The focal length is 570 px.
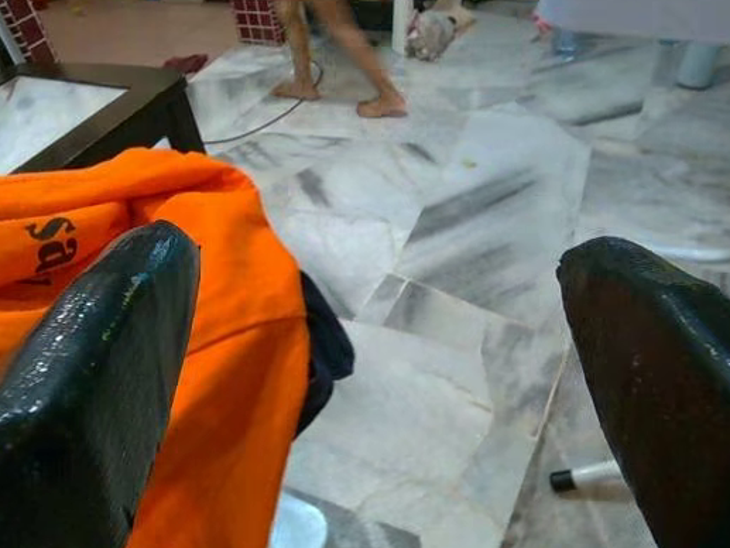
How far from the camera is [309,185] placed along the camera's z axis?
1.348 meters

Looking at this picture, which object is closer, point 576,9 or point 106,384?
point 106,384

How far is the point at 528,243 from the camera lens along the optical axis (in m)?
1.167

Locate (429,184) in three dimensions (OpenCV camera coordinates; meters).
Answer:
(0.149, -0.207, 1.321)

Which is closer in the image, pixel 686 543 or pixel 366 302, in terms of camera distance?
pixel 686 543

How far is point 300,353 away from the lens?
8.25 inches

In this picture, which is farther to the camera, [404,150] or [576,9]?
[404,150]

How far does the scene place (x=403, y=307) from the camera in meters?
1.070

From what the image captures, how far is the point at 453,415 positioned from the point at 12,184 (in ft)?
2.541

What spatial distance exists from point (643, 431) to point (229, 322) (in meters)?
0.147

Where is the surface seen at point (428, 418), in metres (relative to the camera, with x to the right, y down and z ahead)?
(0.098, 0.226, 0.912)

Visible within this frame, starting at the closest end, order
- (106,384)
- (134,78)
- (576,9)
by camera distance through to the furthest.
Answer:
1. (106,384)
2. (576,9)
3. (134,78)

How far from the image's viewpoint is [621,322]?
84 mm

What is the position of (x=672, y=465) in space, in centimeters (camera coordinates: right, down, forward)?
(3.8, 2.4, 7.4)

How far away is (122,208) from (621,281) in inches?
8.87

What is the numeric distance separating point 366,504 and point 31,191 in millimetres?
701

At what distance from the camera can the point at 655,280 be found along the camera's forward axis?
0.080 meters

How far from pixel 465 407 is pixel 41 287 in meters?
0.790

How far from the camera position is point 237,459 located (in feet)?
0.632

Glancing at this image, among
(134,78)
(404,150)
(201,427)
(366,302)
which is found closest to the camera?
(201,427)

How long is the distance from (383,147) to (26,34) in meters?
0.826

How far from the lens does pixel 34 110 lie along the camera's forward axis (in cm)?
85.6

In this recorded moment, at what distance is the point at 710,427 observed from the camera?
6.6 centimetres
